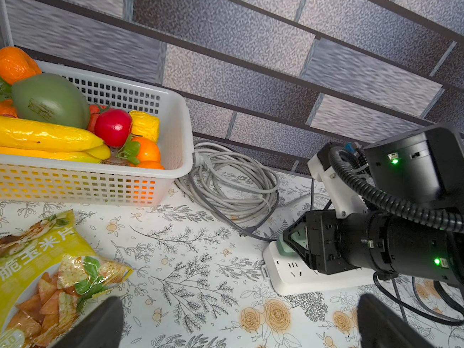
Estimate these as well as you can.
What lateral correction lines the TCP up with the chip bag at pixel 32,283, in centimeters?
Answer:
20.3 cm left, roughly.
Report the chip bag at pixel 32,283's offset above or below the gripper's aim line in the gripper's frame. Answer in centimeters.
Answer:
The gripper should go 11.4 cm down.
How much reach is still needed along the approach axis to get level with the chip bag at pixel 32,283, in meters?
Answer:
0.102 m more.
